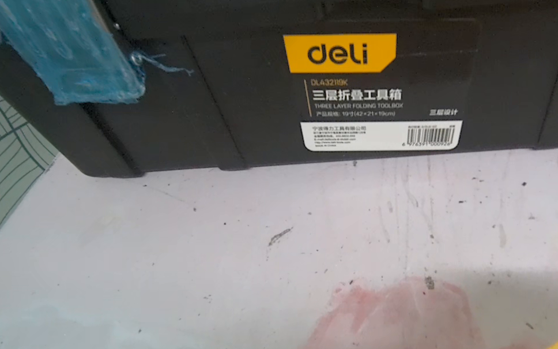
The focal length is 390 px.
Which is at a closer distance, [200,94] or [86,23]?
[86,23]

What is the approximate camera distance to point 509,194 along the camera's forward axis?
0.18 metres

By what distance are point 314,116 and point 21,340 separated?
0.17m

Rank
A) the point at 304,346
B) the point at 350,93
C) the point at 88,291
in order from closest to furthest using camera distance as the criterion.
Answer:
the point at 304,346 < the point at 350,93 < the point at 88,291

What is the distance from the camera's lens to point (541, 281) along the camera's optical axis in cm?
14.9

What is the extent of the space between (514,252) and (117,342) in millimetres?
190

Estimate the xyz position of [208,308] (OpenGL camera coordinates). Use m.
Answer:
(-0.031, -0.060, -0.196)

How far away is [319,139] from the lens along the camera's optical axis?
21.5 cm

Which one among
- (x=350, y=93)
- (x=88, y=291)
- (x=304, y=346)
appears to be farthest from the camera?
(x=88, y=291)

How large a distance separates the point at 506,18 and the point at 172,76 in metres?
0.15

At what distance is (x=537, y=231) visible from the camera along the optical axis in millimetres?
165

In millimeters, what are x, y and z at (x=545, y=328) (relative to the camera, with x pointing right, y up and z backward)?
(110, -60, -137)

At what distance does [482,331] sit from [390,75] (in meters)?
0.12

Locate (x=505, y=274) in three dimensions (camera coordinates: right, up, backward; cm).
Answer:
(10.3, -4.3, -15.7)

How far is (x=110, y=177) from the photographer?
0.28 m

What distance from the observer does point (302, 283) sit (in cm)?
18.8

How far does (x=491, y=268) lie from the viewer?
0.529ft

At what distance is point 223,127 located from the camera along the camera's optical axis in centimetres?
22.1

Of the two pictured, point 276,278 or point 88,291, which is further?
point 88,291

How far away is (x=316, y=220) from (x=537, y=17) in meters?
0.14

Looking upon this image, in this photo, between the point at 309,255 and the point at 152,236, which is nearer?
the point at 309,255

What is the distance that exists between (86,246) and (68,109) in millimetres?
70

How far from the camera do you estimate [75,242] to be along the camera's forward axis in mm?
252
